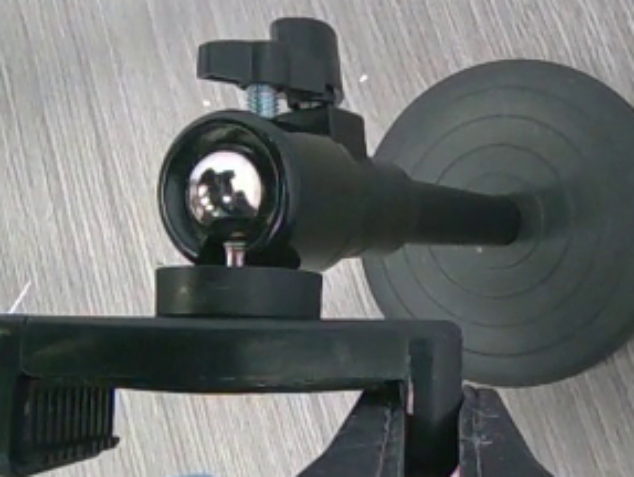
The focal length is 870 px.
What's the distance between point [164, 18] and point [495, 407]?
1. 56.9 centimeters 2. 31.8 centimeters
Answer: 2
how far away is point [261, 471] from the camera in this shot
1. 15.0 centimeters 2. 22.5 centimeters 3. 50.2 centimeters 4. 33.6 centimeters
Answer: 4
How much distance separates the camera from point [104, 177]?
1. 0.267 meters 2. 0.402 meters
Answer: 2
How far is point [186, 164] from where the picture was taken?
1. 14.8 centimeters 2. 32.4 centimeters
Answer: 1
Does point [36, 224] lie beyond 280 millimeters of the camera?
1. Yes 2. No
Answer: 1
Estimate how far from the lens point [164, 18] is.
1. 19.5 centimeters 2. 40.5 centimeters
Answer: 2
